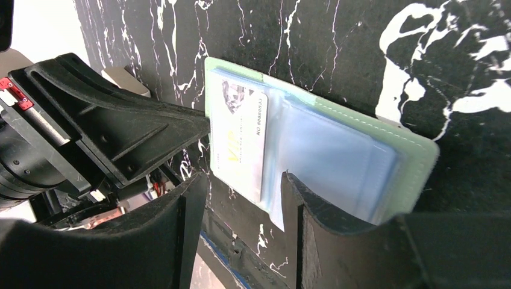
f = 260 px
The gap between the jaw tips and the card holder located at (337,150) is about 5.5cm.
